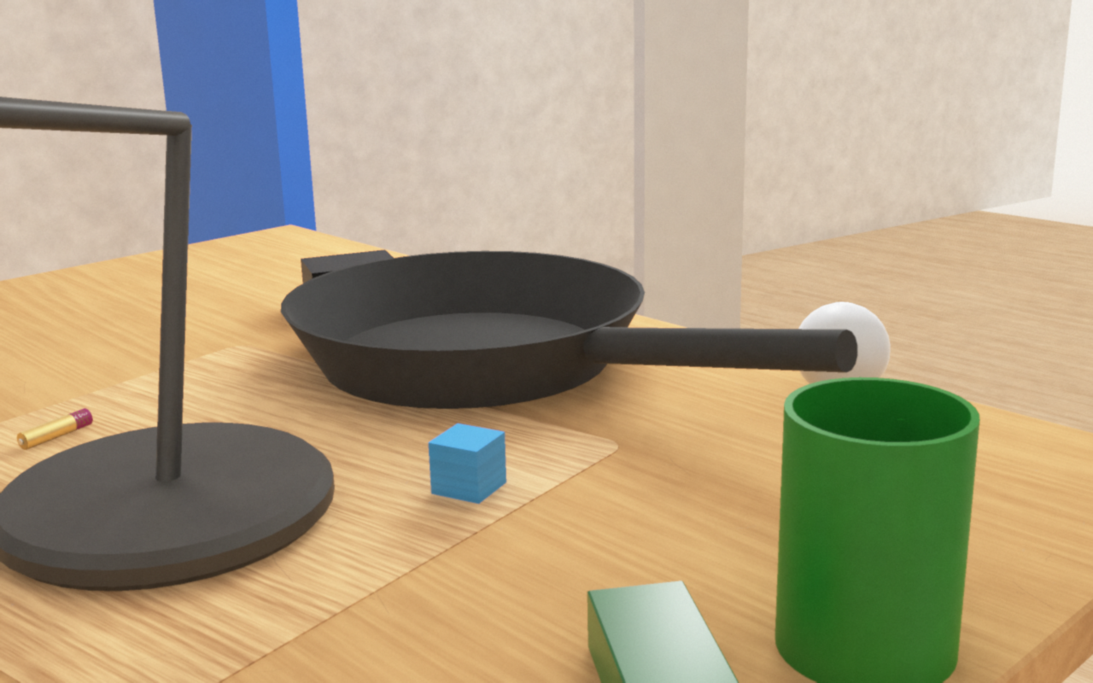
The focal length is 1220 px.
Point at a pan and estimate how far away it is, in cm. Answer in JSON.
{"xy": [511, 315], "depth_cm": 90.3}
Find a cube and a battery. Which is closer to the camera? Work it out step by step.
Cube: at (467, 463), depth ≈ 60.3 cm
Battery: at (54, 429), depth ≈ 69.7 cm
Depths: 60.3 < 69.7
Answer: cube
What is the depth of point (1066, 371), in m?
3.23
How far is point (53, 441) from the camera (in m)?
0.70
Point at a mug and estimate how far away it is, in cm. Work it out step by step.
Pixel: (873, 529)
Endpoints: (779, 527), (968, 534)
Span in pixels = √((968 − 779)² + (534 − 527)²) = 189 px
Actual span ≈ 6.7 cm
Depth = focal length × actual span ÷ span in pixels = 1220 × 6.7 ÷ 189 = 43.2 cm
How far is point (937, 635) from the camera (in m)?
0.44
